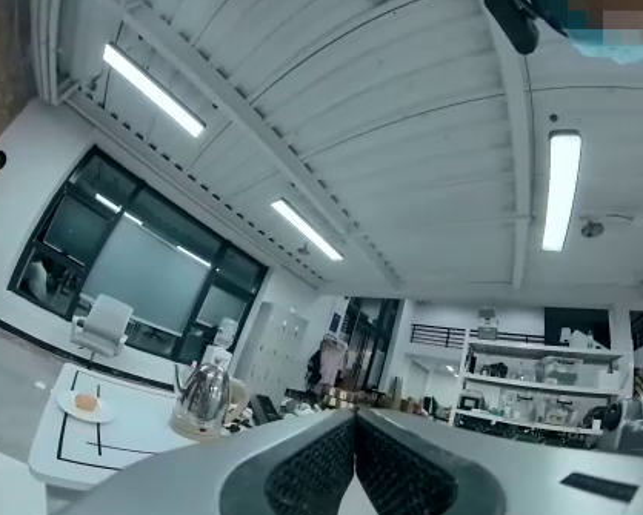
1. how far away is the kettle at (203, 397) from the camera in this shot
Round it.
0.5m
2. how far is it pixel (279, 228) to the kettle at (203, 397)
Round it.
3.4m
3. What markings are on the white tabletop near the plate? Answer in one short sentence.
The tabletop has straight black lines on it.
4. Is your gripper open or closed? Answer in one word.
Closed
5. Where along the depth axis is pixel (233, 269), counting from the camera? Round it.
4.2m
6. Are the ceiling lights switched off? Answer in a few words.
No, they are on.
